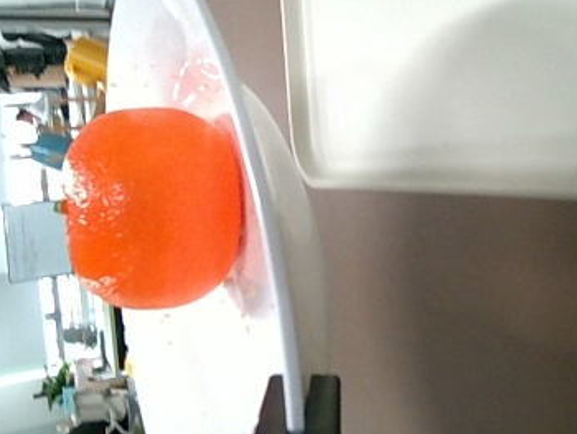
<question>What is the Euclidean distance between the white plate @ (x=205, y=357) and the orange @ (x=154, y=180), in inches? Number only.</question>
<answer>4.0</answer>
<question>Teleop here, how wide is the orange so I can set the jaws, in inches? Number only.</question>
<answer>2.2</answer>
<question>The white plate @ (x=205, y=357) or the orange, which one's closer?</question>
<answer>orange</answer>
